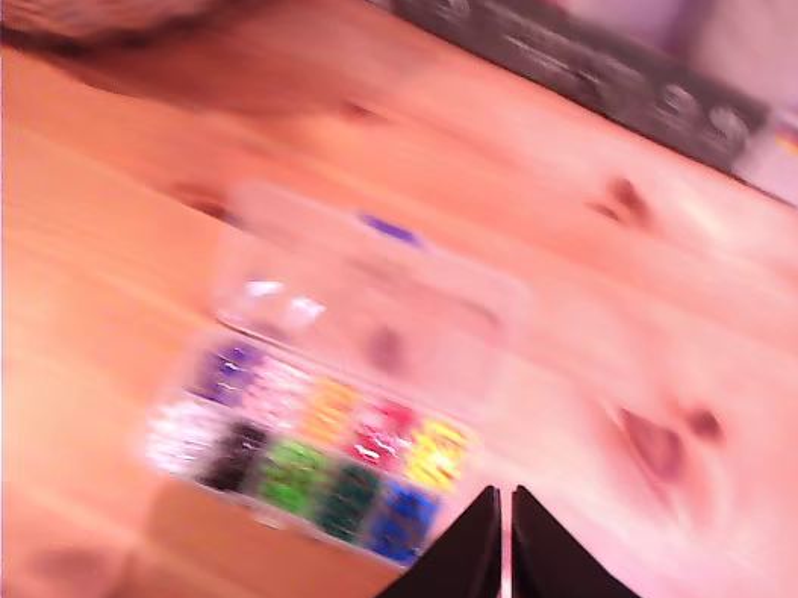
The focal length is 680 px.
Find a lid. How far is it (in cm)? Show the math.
Position in the image: (409, 318)
Edge pixels: (223, 243), (504, 352)
Size in pixels = √((504 − 223)² + (352 − 243)²) = 301 px
True size ≈ 14.4 cm
Depth = focal length × true size / size in pixels = 680 × 14.4 / 301 = 32.5 cm
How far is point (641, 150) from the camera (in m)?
0.368
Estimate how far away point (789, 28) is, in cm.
30.1
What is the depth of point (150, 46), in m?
0.371
